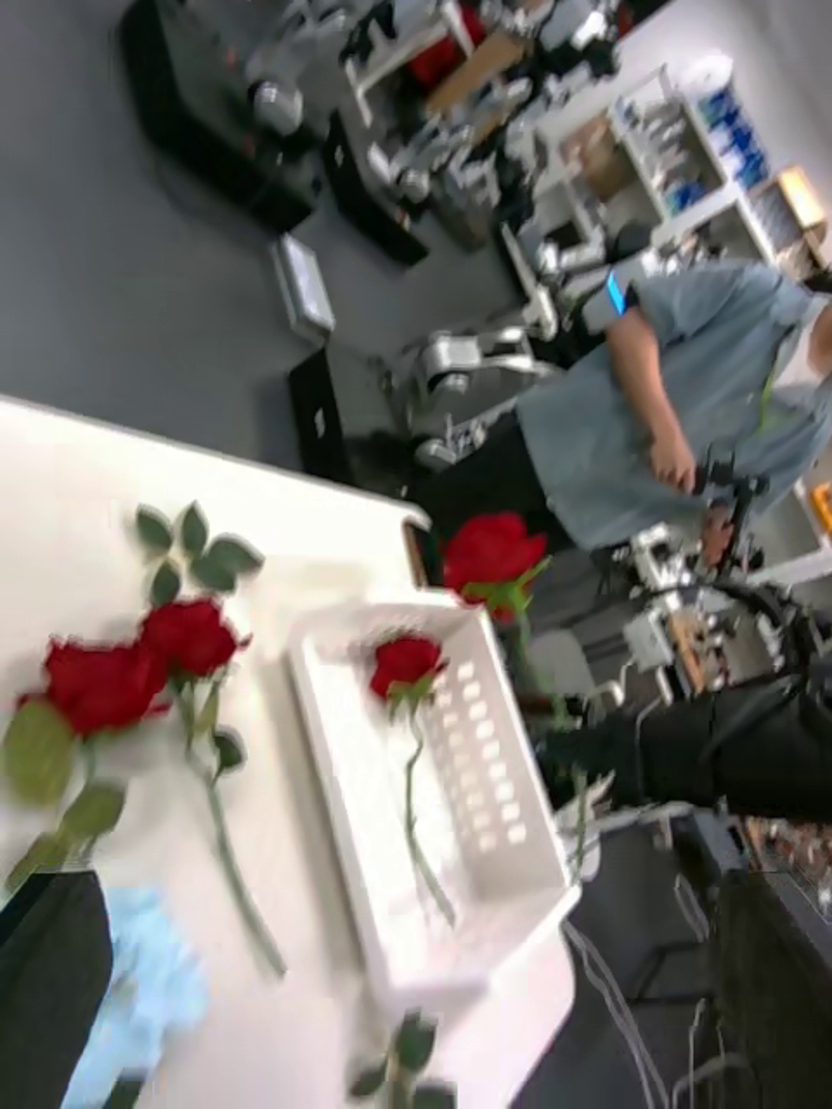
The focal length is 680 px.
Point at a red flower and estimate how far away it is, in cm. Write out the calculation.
Pixel: (191, 636)
Endpoints: (164, 605), (219, 668)
Size in the image = √((219 − 164)² + (668 − 605)²) = 84 px
Actual size ≈ 6.4 cm
Depth = focal length × actual size / size in the image = 680 × 6.4 / 84 = 51.8 cm
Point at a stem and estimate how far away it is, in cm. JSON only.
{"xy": [420, 860], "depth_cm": 72.5}
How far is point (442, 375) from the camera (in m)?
2.052
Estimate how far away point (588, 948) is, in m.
2.521
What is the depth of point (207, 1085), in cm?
45.8
